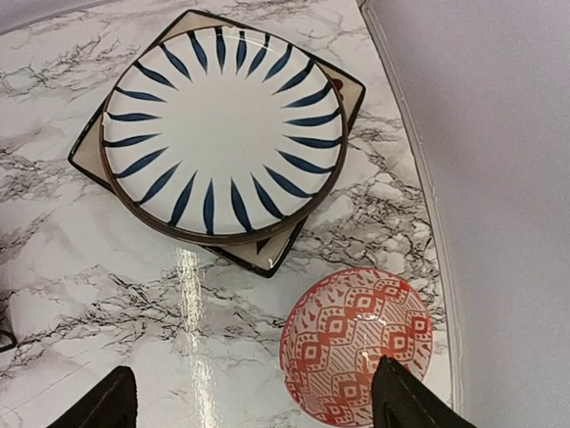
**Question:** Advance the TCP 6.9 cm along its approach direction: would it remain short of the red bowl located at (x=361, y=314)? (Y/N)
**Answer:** Y.

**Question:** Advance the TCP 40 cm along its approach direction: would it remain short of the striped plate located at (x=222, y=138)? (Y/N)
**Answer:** N.

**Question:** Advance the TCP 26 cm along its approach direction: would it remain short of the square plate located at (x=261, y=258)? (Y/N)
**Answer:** N.

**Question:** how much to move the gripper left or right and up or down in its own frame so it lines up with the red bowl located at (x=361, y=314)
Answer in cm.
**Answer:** 9.4 cm right; 10.2 cm down.

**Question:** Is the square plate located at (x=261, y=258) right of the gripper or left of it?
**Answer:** Right.

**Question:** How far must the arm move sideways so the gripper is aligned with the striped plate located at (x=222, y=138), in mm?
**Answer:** 21 mm left.

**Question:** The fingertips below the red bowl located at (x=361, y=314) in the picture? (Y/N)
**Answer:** Y.

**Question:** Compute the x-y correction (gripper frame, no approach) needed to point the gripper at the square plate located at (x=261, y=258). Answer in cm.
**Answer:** 1.1 cm right; 5.9 cm down.

